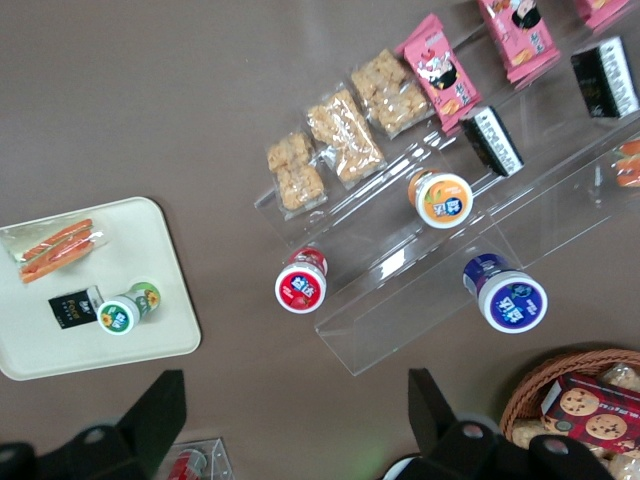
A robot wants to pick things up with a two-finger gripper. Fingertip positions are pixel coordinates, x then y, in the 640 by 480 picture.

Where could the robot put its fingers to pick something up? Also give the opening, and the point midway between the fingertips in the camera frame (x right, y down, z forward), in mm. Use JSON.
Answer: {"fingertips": [[461, 169], [515, 116]], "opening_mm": 77, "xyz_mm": [180, -106, 420]}

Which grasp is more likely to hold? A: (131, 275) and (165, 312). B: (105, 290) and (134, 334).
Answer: B

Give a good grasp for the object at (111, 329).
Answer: [[111, 289], [143, 327]]

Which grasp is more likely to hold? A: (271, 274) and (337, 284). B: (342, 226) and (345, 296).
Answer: A

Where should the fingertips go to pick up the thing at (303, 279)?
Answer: [[273, 268], [334, 292]]

